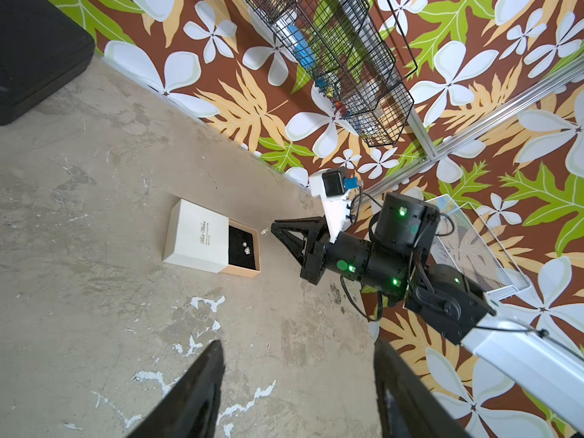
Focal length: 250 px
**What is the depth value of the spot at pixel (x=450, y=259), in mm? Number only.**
665

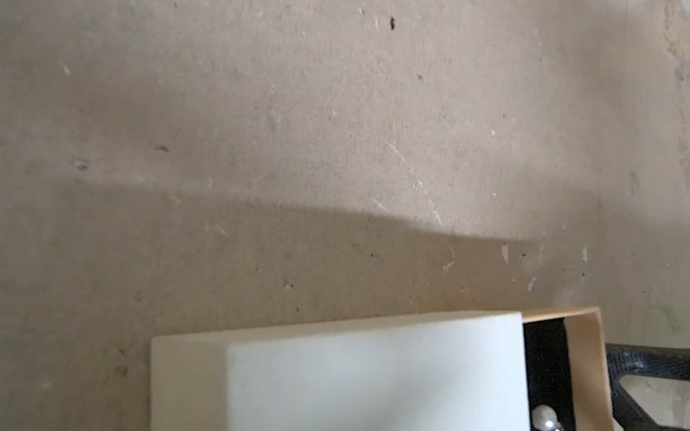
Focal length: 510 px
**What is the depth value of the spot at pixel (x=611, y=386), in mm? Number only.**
181

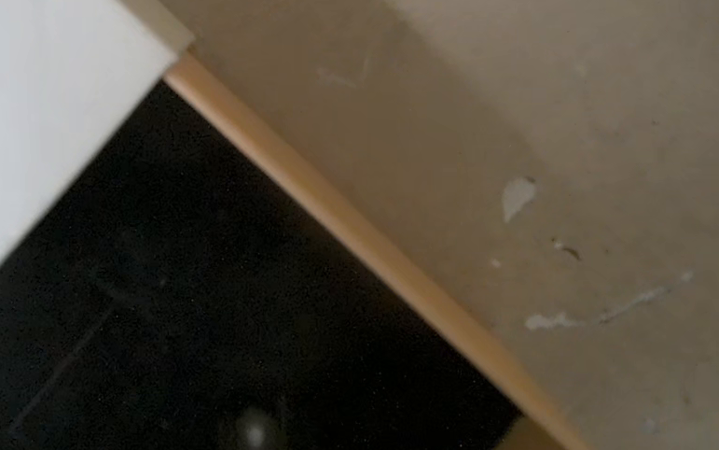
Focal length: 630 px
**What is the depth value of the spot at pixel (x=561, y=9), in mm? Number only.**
108

